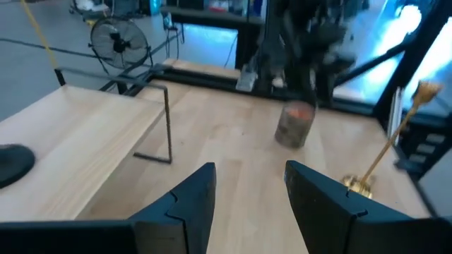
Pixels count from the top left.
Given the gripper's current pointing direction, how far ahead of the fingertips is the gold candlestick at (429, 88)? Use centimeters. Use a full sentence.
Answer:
The approach-axis offset between the TCP and the gold candlestick at (429, 88) is 22.0 cm.
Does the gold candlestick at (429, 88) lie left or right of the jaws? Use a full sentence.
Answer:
The lateral correction needed for the gold candlestick at (429, 88) is to the right.
